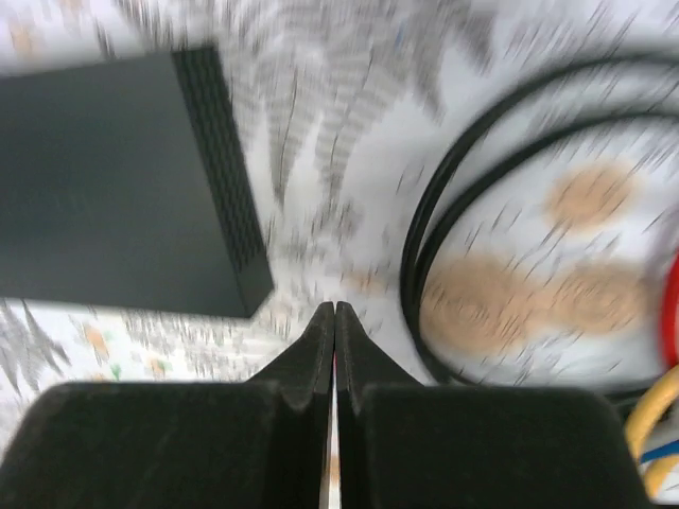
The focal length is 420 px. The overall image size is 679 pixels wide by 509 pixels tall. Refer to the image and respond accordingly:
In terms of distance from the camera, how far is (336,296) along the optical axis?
175 mm

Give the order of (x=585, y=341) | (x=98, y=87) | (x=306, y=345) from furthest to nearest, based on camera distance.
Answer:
(x=585, y=341) > (x=98, y=87) > (x=306, y=345)

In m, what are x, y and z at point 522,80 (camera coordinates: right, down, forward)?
(0.052, -0.051, 0.118)

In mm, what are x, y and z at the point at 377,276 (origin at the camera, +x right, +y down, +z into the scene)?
(15, 7, 165)

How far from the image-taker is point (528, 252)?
14.2 centimetres

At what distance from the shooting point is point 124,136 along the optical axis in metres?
0.135

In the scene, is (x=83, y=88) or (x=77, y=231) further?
(x=77, y=231)

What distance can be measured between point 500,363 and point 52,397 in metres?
0.164

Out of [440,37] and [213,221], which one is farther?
[213,221]

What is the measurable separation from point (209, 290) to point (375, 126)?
0.086 meters

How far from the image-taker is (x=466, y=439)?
32mm

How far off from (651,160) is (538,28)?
0.050m

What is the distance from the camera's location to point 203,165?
0.434 ft

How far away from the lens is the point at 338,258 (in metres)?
0.166

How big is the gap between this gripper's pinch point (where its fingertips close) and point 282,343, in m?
0.059

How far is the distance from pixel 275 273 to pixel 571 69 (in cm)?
12.6

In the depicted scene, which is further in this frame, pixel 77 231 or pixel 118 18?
pixel 77 231

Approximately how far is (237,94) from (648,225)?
0.460 ft

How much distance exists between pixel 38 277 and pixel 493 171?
19.6cm

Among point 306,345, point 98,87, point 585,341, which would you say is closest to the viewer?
point 306,345

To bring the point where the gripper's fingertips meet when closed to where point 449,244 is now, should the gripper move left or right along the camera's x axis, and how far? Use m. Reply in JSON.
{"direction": "right", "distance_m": 0.040}

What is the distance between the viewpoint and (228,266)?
15.1cm

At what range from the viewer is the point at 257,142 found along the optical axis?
0.151 m

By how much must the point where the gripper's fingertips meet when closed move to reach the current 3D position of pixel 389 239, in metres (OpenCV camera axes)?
(0.020, -0.027, 0.006)

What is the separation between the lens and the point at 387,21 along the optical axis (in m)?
0.120

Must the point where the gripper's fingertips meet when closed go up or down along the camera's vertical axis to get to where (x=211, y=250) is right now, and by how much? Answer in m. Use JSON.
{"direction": "up", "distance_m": 0.022}

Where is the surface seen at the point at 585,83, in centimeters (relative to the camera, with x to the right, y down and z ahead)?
(6.8, -4.9, 11.4)
